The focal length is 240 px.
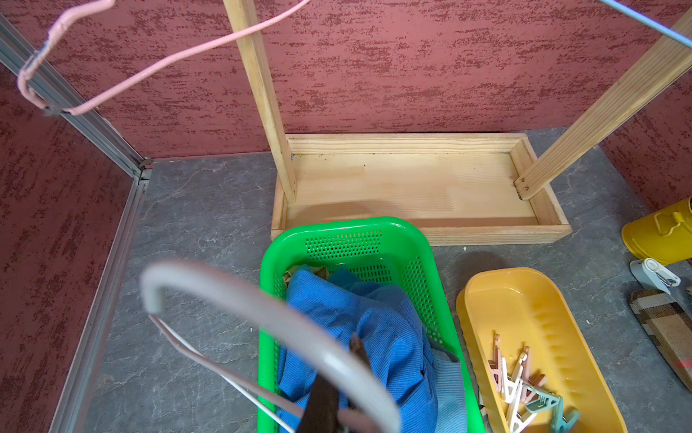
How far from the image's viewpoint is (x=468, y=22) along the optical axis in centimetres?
40.5

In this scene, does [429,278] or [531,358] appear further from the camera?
[531,358]

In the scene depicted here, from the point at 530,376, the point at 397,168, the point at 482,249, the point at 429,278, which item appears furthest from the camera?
the point at 397,168

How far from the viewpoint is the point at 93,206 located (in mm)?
488

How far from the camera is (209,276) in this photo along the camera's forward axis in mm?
69

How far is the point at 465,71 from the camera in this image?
48.1 cm

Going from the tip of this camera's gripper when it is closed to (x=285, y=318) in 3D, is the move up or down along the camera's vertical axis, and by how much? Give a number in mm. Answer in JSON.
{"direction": "up", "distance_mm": 26}

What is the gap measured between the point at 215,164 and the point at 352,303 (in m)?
0.445

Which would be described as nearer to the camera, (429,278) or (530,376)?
(429,278)

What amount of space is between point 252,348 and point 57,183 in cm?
43.6

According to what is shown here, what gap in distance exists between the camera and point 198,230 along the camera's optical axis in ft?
1.620

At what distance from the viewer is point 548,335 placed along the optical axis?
41.5cm

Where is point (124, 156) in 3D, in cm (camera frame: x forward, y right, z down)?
(54.3, -48.9, -12.2)

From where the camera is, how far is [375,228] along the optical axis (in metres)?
0.412

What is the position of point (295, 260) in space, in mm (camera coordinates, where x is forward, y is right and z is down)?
(423, -84, 74)

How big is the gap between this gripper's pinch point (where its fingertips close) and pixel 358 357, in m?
0.015

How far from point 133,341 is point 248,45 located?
464 mm

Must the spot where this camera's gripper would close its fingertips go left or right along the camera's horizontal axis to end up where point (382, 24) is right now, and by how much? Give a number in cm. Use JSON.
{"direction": "right", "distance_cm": 6.4}

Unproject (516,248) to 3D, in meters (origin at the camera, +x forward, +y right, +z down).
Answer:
(0.500, 0.356, 0.066)

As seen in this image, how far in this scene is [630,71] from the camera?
34.3cm

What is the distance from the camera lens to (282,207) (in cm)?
47.3

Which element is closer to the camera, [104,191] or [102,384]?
[102,384]

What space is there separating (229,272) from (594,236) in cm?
75.4

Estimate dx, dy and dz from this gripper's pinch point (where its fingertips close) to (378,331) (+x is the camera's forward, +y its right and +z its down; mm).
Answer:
(179, 39, 73)

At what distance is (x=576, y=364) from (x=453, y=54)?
1.717 ft

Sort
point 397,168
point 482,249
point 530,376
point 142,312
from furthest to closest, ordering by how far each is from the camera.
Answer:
point 397,168
point 482,249
point 142,312
point 530,376

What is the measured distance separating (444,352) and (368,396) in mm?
310
